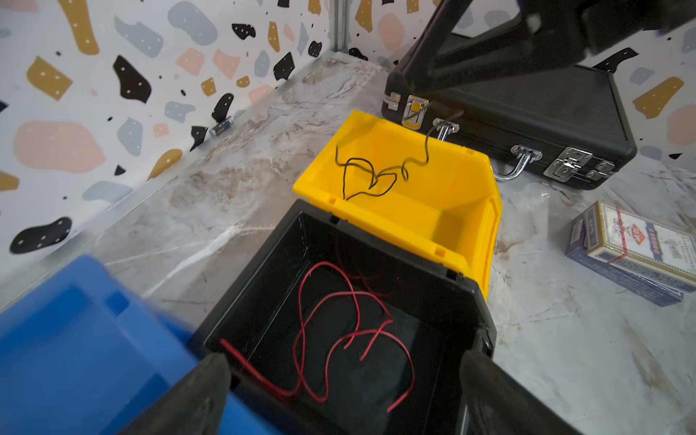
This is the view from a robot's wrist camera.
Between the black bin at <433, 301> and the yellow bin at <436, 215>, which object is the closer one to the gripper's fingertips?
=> black bin
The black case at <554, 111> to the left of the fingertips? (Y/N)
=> N
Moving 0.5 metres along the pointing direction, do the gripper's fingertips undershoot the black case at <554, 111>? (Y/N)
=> N
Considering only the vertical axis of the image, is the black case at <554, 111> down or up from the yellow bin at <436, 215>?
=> up
